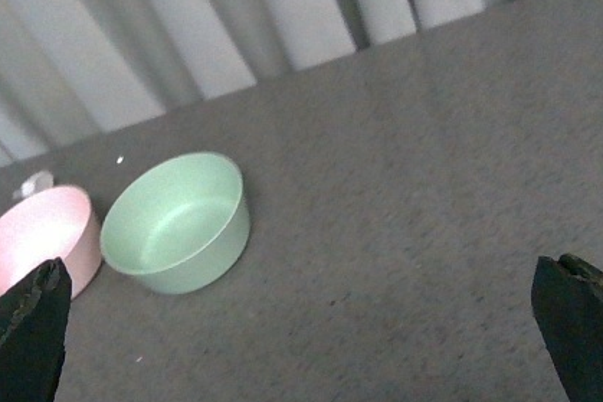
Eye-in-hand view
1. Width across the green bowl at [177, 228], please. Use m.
0.116 meters
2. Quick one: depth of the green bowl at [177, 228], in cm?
47.9 centimeters
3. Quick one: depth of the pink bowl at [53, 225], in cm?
52.2 centimeters
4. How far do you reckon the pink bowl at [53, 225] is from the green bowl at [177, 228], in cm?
12.5 centimeters
